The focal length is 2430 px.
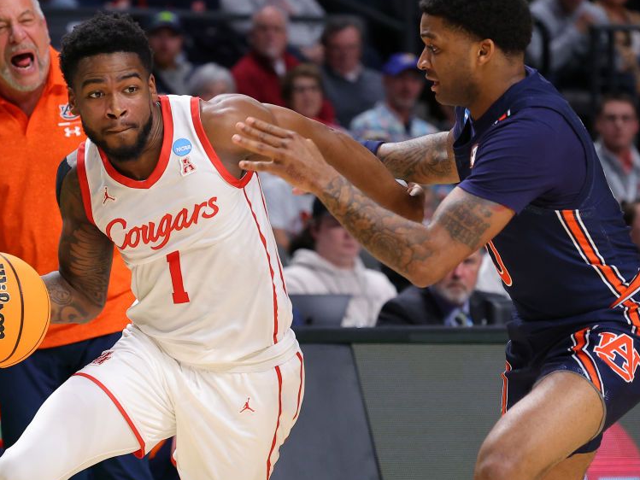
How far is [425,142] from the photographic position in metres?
9.45

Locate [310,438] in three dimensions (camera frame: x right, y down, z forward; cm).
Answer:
(-4, 87, 1067)

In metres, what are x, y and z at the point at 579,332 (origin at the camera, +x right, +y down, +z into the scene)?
(0.88, 0.31, 8.21)

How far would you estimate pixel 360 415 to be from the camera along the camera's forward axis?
10.8 m

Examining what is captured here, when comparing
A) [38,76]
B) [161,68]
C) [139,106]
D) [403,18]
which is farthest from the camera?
[403,18]

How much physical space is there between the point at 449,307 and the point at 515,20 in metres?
4.81

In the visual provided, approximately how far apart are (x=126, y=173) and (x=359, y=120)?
10.3 meters

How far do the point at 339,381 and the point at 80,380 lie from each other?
10.1 ft

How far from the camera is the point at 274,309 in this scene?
830 cm

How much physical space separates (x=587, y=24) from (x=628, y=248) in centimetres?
1355

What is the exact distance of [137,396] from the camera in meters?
7.99

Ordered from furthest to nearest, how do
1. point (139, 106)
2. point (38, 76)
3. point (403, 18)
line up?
point (403, 18) > point (38, 76) > point (139, 106)

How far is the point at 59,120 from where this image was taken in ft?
32.8

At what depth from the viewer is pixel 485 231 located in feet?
25.4

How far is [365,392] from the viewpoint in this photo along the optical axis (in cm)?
1089

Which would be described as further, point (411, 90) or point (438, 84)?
point (411, 90)

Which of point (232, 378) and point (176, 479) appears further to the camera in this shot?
point (176, 479)

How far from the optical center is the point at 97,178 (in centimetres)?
828

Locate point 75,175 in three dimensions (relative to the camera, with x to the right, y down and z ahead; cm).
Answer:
(-85, -22, 846)

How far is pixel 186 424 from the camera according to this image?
8.11m

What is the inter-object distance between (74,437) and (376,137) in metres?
9.75

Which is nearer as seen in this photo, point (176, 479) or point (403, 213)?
point (403, 213)

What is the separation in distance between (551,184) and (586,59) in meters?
14.1
